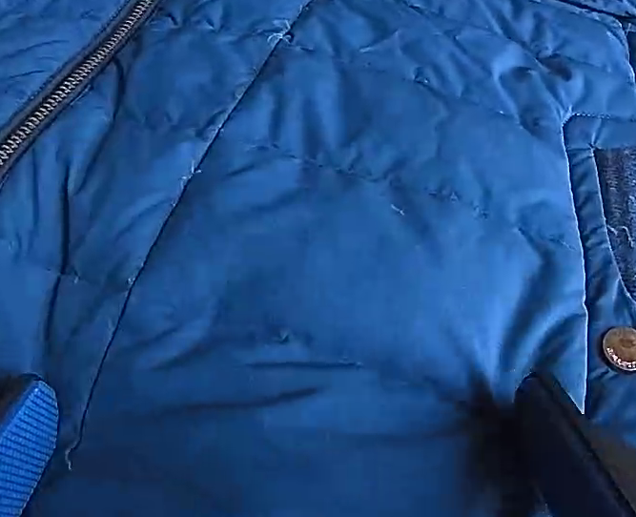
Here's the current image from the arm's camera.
Give the 3D distance separating the spot at pixel <596, 297> and the spot at pixel <188, 219>.
Answer:
That's roughly 9.9 cm.
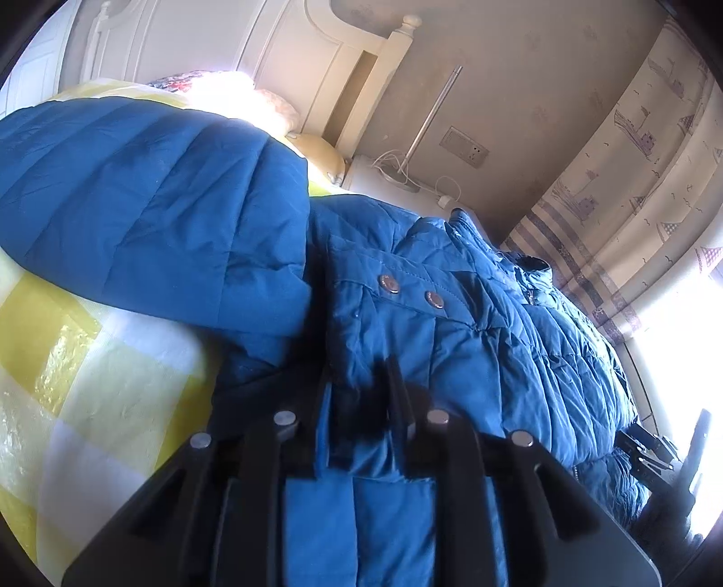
Give the 3D distance separating the spot at pixel <592, 244> and the spot at pixel <256, 76>.
Answer:
That's roughly 122.1 cm.
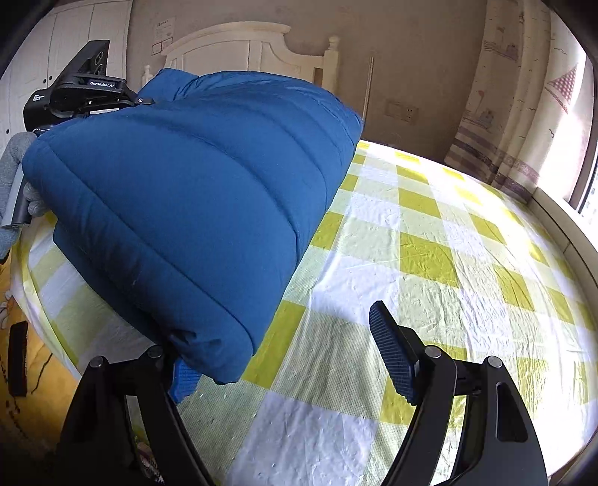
Give the 3D distance separating the spot at pixel <341, 79> and the spot at pixel <323, 424>.
Answer:
That's roughly 129.4 cm.
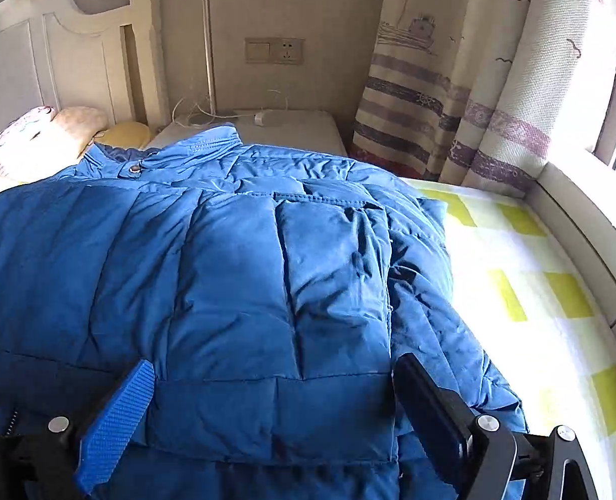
Give the 3D distance separating the spot at pixel <352, 366> and the spot at pixel <411, 448>.
Answer:
That's roughly 4.6 cm.
